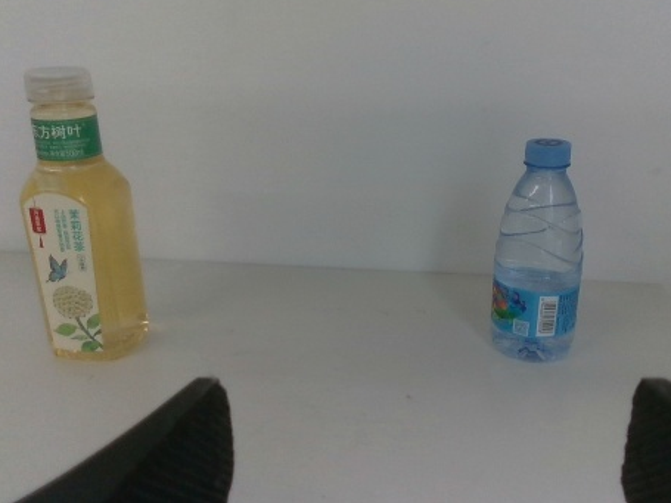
The distance separating the yellow tea bottle from the fingertips is 396 mm.
